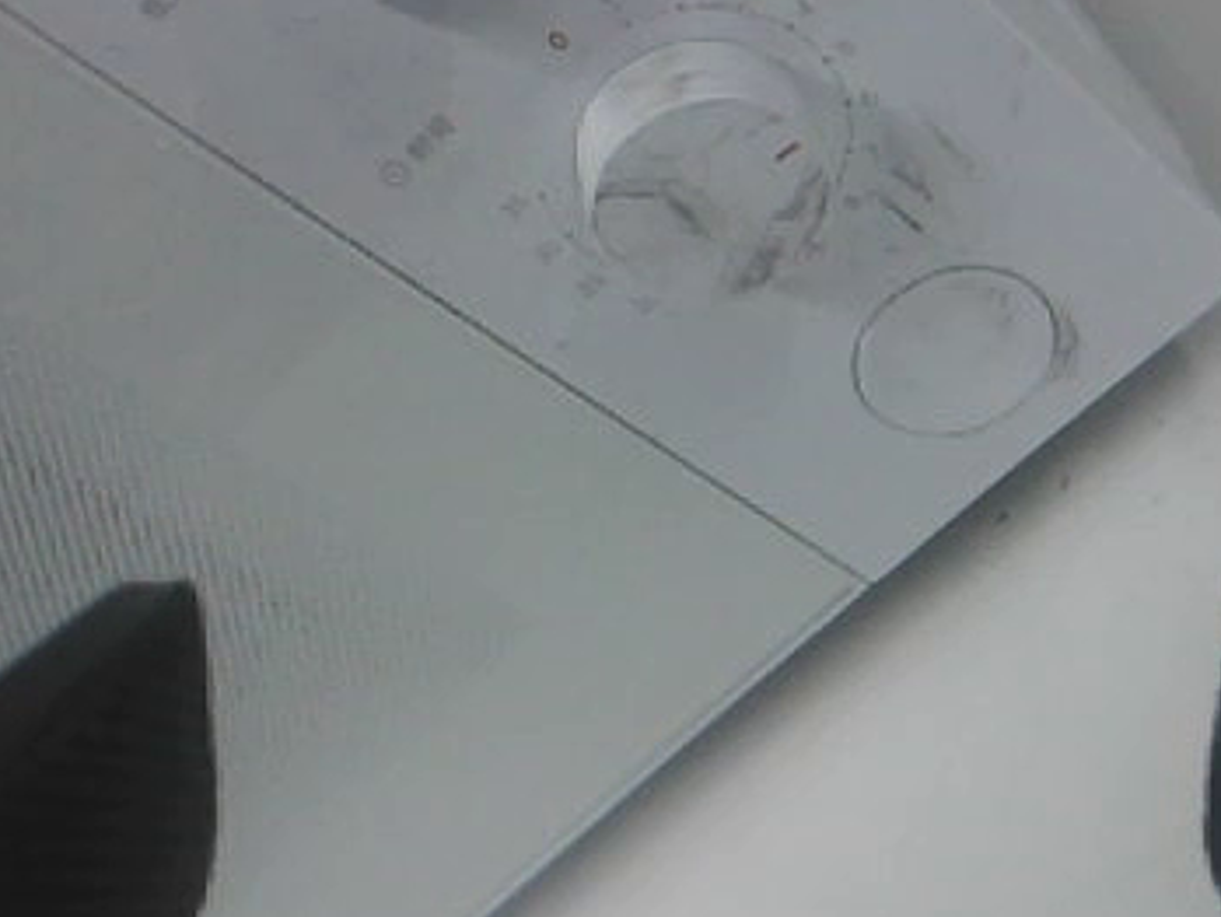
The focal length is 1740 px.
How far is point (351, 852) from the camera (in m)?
0.343
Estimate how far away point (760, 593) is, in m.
0.322
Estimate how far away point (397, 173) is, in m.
0.262
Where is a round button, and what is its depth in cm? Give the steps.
Pixel: (963, 348)
Opposite edges: (866, 398), (1051, 306)
Apparent size = √((1051 - 866)² + (398 - 306)²) = 207 px
True size ≈ 3.5 cm
Distance = focal length × true size / apparent size = 1740 × 3.5 / 207 = 29.4 cm
